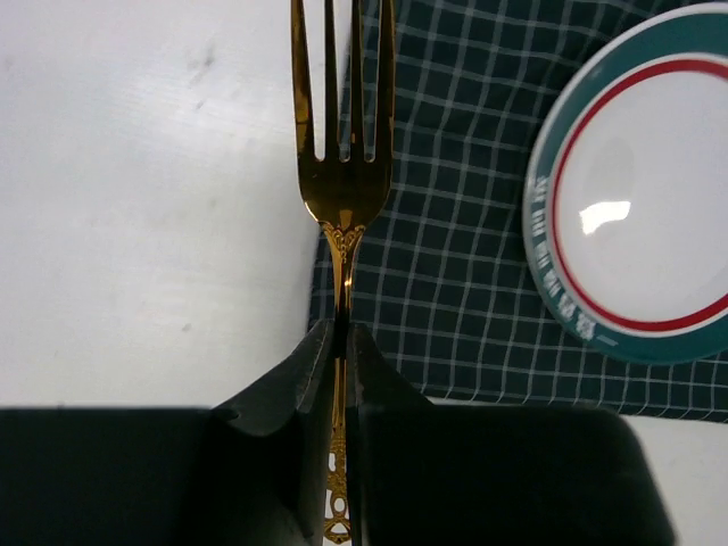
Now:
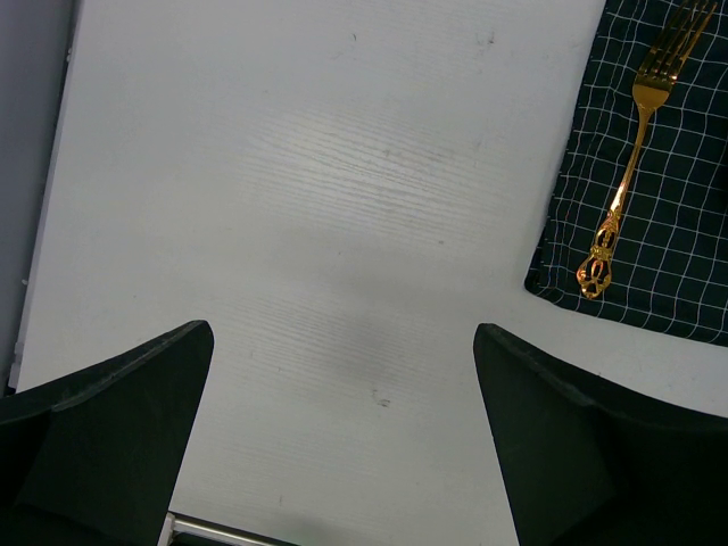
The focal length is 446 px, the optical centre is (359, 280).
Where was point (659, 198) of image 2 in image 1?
[447, 252]
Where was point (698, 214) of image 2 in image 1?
[496, 267]
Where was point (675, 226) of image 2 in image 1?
[469, 284]
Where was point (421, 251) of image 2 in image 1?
[162, 341]
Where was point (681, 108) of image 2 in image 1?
[464, 139]
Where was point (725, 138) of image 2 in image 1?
[518, 174]
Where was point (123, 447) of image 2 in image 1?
on the gripper
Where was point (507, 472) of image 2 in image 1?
on the gripper
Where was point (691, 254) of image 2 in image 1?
[490, 314]
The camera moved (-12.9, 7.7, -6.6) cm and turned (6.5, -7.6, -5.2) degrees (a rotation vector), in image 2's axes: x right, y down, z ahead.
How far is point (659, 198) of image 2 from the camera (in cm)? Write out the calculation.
In image 1: (447, 252)
Lens distortion: small
Corrected for the turn = (447, 252) rotated by (-6.5, 7.6, 5.2) degrees = (510, 314)
Shift in x = 510 - 659 = -149 px
Pixels from centre = 510 - 359 = 151 px
Depth = (focal length · move right - pixels from centre · move ahead) / shift = (446 · (-12.9) - 151 · (-6.6)) / (-149) = (-5753.4 - (-996.6)) / (-149) = -4756.8 / (-149) = 31.9 cm
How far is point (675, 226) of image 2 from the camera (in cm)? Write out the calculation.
In image 1: (469, 284)
Lens distortion: small
Corrected for the turn = (469, 284) rotated by (-6.5, 7.6, 5.2) degrees = (532, 349)
Shift in x = 532 - 675 = -143 px
Pixels from centre = 532 - 359 = 173 px
Depth = (focal length · move right - pixels from centre · move ahead) / shift = (446 · (-12.9) - 173 · (-6.6)) / (-143) = (-5753.4 - (-1141.8)) / (-143) = -4611.6 / (-143) = 32.2 cm
